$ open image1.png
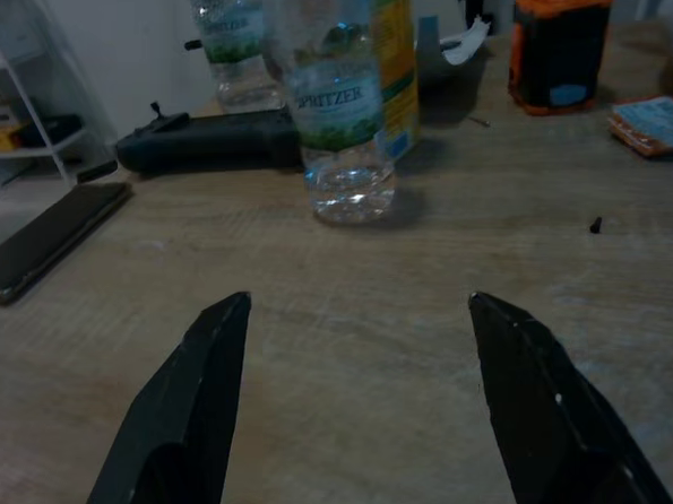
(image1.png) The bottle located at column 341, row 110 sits 0.27 m from the camera.
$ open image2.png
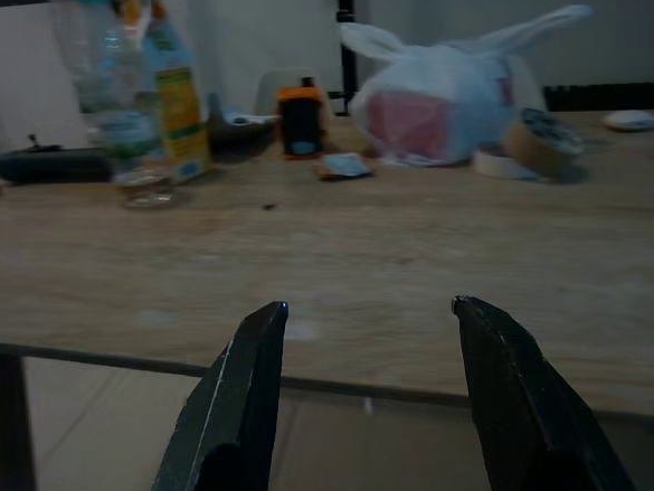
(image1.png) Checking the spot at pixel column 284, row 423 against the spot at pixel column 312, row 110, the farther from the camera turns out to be the spot at pixel column 312, row 110.
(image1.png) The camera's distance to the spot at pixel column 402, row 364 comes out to 0.21 m.
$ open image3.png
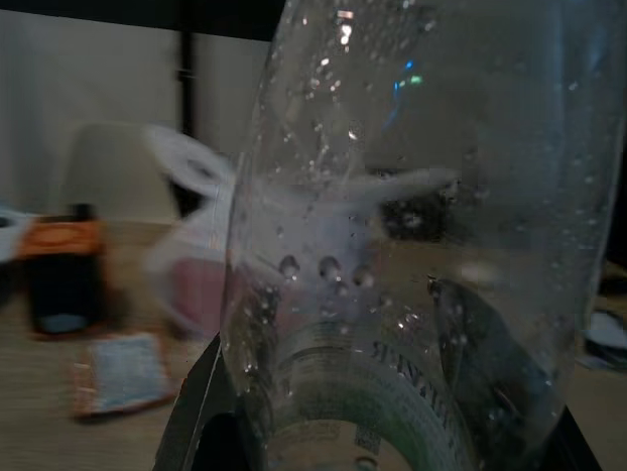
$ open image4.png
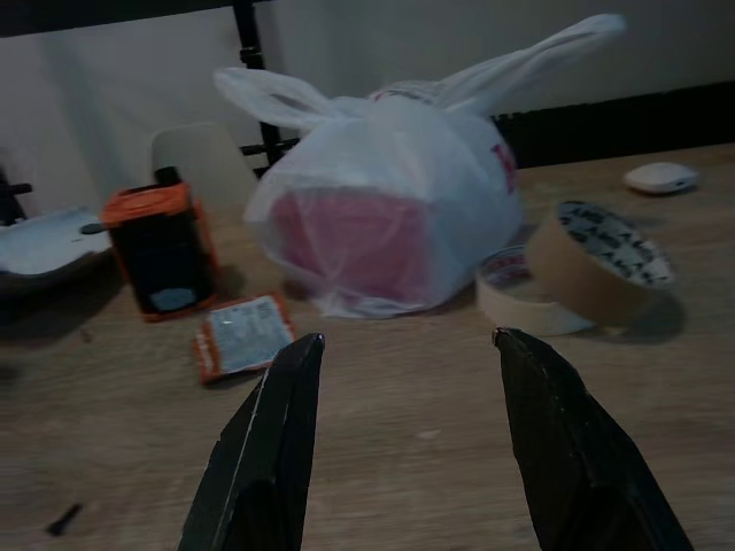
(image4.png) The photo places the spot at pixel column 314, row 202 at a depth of 0.30 m.
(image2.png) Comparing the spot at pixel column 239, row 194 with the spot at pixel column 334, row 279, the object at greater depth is the spot at pixel column 239, row 194.
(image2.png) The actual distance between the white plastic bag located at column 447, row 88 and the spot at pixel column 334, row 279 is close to 0.31 m.
